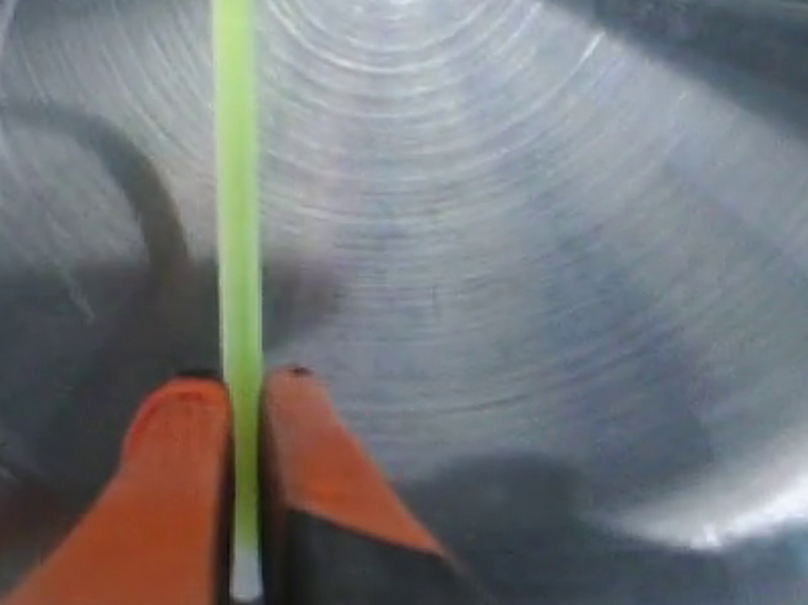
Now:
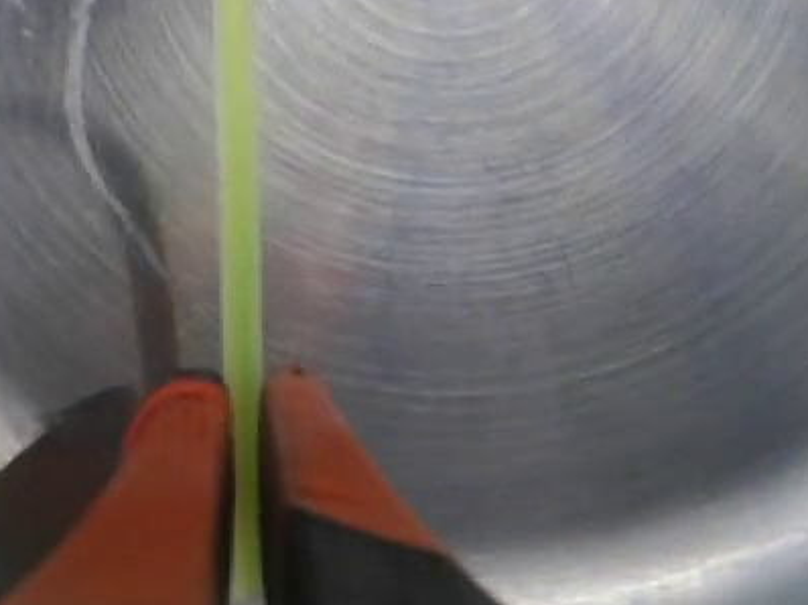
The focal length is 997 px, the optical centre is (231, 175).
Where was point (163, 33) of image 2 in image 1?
[88, 20]
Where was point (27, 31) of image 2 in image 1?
out of view
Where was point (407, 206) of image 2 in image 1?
[297, 226]
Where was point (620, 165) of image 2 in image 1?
[506, 223]
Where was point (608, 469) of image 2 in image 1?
[443, 503]
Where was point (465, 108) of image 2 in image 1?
[369, 143]
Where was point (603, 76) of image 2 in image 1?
[506, 135]
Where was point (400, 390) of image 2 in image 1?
hidden
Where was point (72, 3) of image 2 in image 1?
out of view
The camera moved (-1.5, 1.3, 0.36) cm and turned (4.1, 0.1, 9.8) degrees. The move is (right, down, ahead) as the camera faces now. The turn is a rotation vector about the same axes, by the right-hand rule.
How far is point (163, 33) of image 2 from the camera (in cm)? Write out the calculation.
Same point in image 1: (88, 20)
Lens distortion: small
Without the rotation = (88, 20) rotated by (-4.1, -0.1, -9.8) degrees = (69, 118)
Disparity in x = 69 - 163 = -94 px
Pixels from centre = 69 - 231 = -162 px
Depth = (focal length * move right - pixels from centre * move ahead) / disparity = (997 * (-1.5) - (-162) * 0.36) / (-94) = (-1495.5 - (-58.32)) / (-94) = -1437.18 / (-94) = 15.3 cm
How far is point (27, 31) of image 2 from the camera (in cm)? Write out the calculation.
Same point in image 1: out of view, so can't triangulate
Estimated depth ~ 15.4 cm
